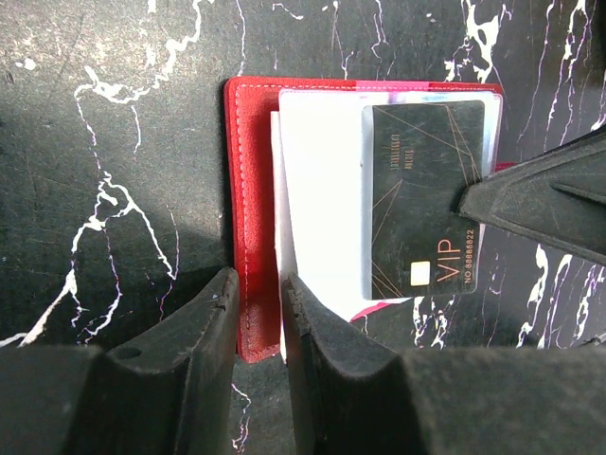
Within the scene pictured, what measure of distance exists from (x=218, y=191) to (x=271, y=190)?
0.02m

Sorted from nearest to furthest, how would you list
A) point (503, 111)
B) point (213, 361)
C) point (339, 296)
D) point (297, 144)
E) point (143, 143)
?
point (213, 361) → point (143, 143) → point (297, 144) → point (339, 296) → point (503, 111)

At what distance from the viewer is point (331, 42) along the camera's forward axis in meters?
0.15

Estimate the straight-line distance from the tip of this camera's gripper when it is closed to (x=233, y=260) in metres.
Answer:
0.01

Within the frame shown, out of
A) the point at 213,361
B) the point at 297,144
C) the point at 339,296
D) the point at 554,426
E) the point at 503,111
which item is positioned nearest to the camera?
the point at 554,426

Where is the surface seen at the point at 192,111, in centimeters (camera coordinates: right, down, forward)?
(-3.5, -3.7, 12.7)

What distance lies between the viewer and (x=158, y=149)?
12.3 centimetres

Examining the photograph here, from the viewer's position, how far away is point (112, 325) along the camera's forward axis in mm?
125

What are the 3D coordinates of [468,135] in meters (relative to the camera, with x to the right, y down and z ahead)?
(0.068, -0.038, 0.176)

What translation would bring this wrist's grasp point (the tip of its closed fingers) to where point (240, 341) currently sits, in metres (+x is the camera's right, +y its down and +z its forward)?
(-0.008, 0.025, 0.007)

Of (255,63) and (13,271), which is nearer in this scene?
(13,271)

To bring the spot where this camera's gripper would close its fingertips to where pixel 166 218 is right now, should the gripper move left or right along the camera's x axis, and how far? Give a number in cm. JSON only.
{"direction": "left", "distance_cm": 2.8}

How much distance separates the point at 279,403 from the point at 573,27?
0.912ft

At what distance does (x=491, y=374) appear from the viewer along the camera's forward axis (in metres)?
0.03

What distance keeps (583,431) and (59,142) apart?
12.0 centimetres

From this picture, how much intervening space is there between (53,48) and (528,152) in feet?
0.86

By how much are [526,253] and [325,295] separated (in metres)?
0.19

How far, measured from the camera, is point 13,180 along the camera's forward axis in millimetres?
100

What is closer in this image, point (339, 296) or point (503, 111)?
point (339, 296)

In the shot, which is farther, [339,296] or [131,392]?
[339,296]

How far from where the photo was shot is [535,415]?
32 mm

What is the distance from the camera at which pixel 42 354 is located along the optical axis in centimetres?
3.1

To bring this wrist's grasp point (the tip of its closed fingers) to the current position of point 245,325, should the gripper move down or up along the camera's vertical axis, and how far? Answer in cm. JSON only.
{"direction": "down", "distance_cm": 1.8}

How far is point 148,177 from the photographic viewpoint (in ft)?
0.40

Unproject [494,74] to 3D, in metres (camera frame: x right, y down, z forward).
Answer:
(0.100, -0.080, 0.224)

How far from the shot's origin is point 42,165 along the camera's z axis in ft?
0.34

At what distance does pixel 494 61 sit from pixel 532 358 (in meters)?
0.23
